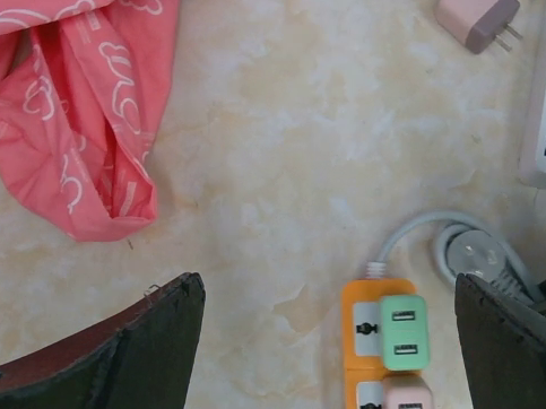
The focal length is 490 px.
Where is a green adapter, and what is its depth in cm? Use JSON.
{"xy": [405, 328], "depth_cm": 28.6}
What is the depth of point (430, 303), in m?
0.34
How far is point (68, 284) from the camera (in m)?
0.35
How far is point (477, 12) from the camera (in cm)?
34.7
